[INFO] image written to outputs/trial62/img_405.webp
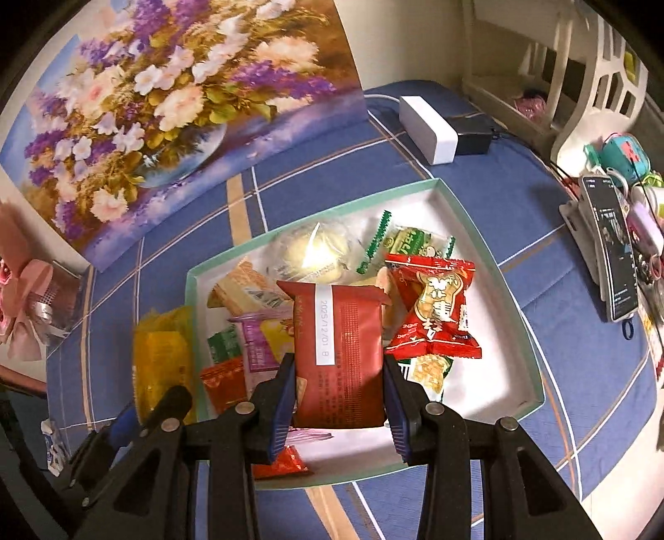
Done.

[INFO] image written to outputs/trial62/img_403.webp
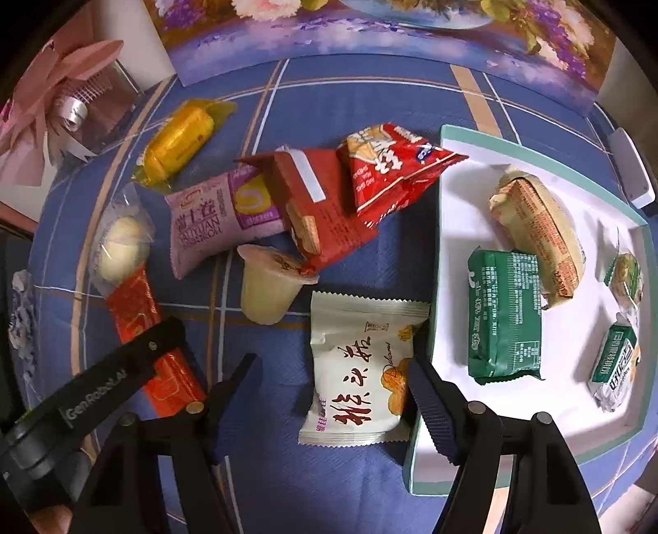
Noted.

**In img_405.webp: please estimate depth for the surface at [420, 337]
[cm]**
16.4 centimeters

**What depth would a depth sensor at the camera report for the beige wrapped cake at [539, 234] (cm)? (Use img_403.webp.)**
10.9 centimeters

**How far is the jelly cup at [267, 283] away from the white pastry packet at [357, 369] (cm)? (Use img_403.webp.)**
6.5 centimeters

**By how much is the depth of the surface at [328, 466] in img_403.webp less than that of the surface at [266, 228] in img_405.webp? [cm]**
15.1 centimeters

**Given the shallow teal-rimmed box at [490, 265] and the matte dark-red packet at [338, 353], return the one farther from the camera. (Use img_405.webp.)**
the shallow teal-rimmed box

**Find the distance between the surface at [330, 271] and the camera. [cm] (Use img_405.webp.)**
20.6 centimeters

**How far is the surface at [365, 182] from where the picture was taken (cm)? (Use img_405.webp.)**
27.9 centimeters

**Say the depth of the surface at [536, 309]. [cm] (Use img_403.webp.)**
11.0 centimeters

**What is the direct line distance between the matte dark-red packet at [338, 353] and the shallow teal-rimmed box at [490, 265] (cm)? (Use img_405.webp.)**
16.6 centimeters

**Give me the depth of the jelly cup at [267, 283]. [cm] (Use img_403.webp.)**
12.6 centimeters

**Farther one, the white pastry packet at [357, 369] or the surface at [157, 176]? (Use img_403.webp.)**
the surface at [157, 176]

